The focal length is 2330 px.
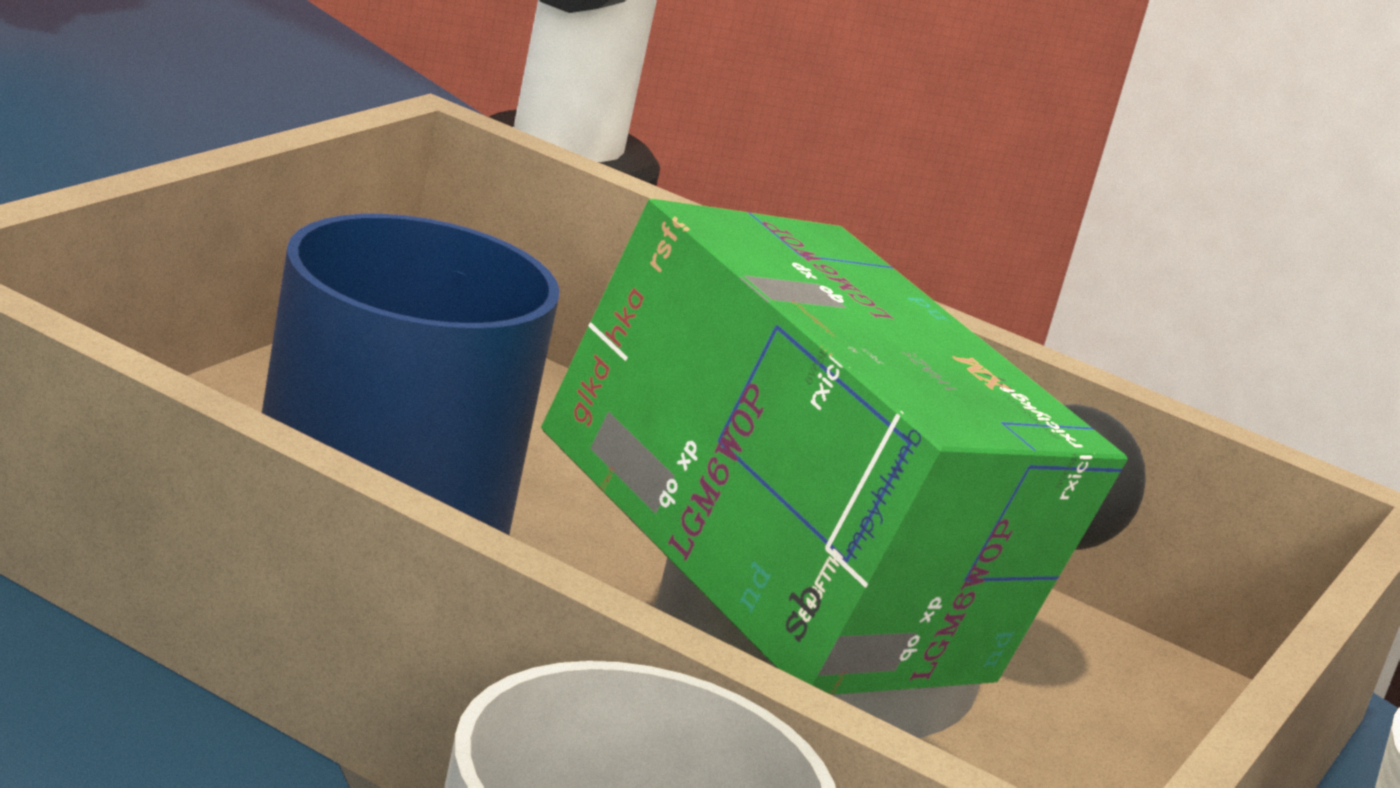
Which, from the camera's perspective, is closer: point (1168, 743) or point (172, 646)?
point (172, 646)

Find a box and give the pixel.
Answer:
[826,450]

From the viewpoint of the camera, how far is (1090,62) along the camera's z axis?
116.99 inches

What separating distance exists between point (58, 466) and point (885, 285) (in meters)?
0.222

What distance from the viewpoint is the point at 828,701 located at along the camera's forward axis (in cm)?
52.0

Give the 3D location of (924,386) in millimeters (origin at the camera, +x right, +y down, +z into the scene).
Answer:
(54, -2, 557)

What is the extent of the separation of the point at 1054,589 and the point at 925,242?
231.7cm

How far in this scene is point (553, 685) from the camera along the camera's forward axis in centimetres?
49.1

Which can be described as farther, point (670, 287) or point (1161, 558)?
point (1161, 558)

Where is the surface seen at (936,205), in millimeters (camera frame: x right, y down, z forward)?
(308, -245, 3028)

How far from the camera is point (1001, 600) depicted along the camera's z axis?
1.903 feet

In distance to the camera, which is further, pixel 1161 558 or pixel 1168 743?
pixel 1161 558

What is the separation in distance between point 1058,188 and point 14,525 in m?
2.523

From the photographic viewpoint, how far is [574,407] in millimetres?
609

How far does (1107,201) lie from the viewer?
2850mm

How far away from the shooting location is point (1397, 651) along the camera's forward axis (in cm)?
268.4

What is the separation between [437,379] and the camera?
62.4cm

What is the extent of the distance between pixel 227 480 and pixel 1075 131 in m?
2.530
